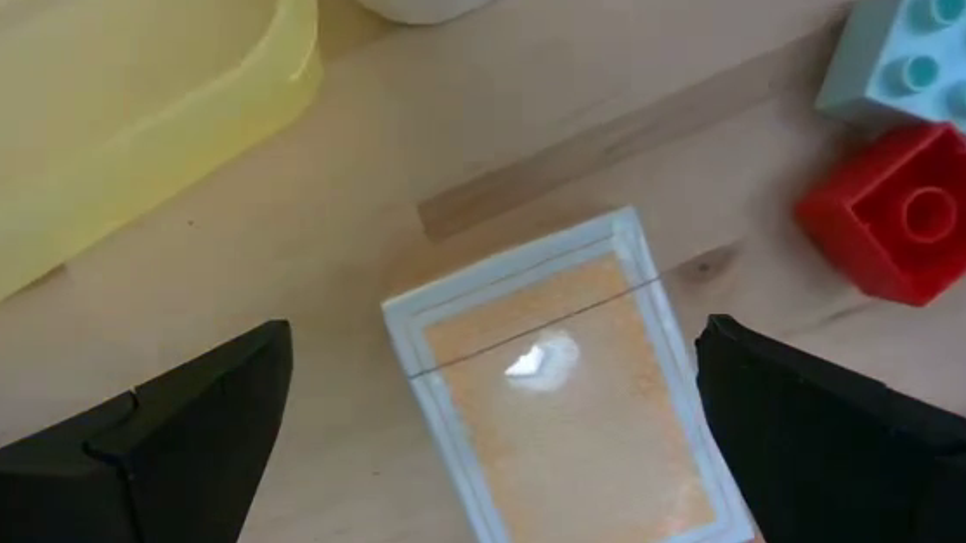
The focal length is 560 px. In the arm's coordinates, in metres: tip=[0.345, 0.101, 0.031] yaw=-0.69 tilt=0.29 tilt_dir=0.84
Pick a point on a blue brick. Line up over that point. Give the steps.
Blue brick: pixel (907, 75)
Where the gripper would land: (481, 314)
Gap right in the image: about 0.099 m
Gap up in the image: about 0.056 m
Image right, in the arm's axes = (cos(yaw), sin(yaw)) = (cos(-0.69), sin(-0.69)) = (0.771, -0.637)
Image up, in the arm's axes = (-sin(yaw), cos(yaw)) = (0.637, 0.771)
Move = gap right * image right + gap up * image up = 0.099 * (0.771, -0.637) + 0.056 * (0.637, 0.771) = (0.112, -0.020) m
Goal = tip + move = (0.345, 0.101) + (0.112, -0.020) = (0.457, 0.081) m
Distance to move = sqrt(0.112^2 + (-0.020)^2) = 0.114 m
Lined up to begin with (within 0.02 m)? 0.114 >= 0.02, so no
